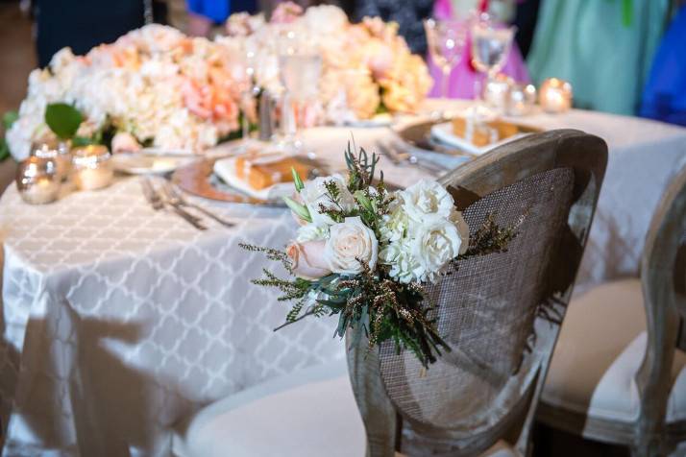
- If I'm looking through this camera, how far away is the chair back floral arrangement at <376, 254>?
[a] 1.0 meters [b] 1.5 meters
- [b]
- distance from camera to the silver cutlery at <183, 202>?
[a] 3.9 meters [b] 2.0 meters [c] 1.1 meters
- [b]
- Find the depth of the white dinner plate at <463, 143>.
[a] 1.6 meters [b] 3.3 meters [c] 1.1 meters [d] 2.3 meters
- [d]
